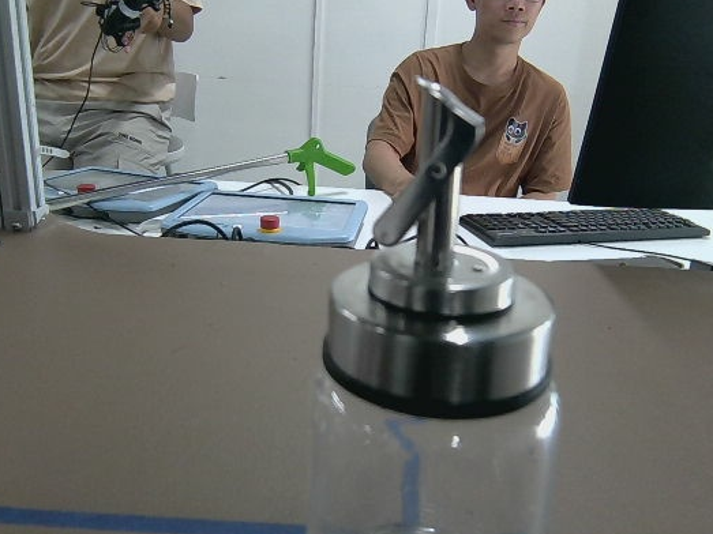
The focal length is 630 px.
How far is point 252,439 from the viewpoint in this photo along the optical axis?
14.17 inches

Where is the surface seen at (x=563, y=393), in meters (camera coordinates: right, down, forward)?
(0.139, 0.084, 0.421)

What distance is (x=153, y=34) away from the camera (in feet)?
5.432

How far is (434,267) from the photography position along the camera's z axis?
0.134m

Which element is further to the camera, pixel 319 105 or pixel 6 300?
pixel 319 105

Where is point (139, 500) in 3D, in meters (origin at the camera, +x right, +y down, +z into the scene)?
(-0.104, 0.112, 0.310)

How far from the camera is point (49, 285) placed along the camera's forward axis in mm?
542

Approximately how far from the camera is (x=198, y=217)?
1.008m

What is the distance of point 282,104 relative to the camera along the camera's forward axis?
8.226 ft

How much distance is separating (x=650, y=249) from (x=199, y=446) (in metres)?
0.930

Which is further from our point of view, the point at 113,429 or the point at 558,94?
the point at 558,94

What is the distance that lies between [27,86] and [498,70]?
1186 mm

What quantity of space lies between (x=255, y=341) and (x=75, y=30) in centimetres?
148.9

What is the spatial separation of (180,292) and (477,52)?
48.30 inches

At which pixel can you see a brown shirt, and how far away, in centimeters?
(506, 100), 154.5 centimeters

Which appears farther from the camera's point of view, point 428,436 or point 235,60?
point 235,60

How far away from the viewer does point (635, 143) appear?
73.4 cm

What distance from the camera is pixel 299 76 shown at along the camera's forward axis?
8.113 ft
